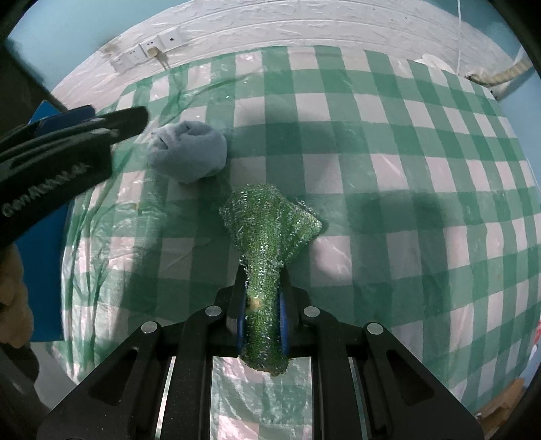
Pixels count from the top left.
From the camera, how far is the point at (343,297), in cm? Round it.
13 cm

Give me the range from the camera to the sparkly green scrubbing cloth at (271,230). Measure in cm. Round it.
11 cm

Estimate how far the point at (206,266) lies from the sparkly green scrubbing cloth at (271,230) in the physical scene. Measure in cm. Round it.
7 cm

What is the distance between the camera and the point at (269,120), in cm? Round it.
18 cm

